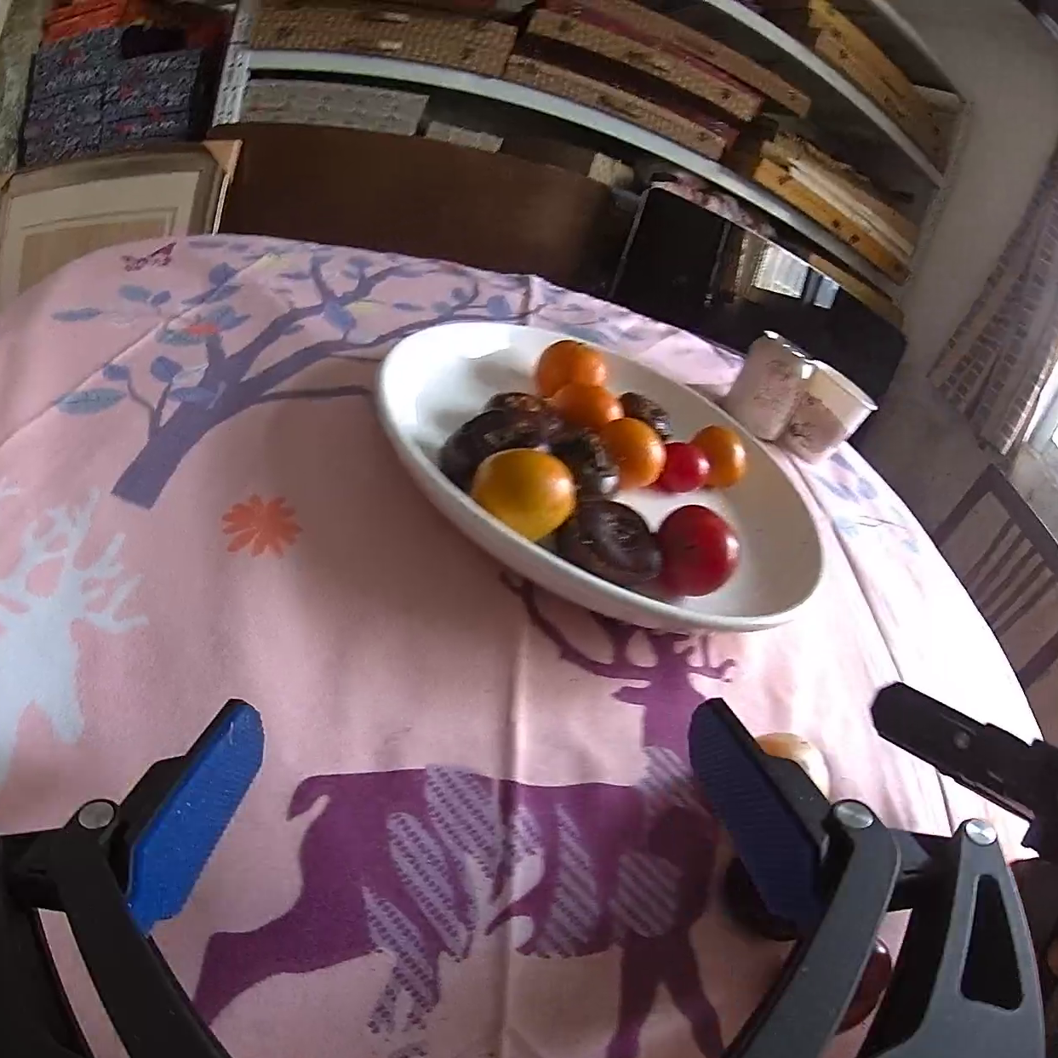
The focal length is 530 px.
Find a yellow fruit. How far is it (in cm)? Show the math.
Location: (525, 489)
Opposite edges: (486, 459), (567, 517)
Span in pixels = √((567 − 486)² + (517 − 459)²) = 100 px
True span ≈ 3.7 cm
Depth = focal length × true span / span in pixels = 530 × 3.7 / 100 = 19.6 cm
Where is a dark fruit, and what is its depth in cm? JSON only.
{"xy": [606, 535], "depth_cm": 19.9}
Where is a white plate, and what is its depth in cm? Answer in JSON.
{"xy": [440, 374], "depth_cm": 28.5}
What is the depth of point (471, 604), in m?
0.196
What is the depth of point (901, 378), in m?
1.135
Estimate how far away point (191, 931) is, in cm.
9.4
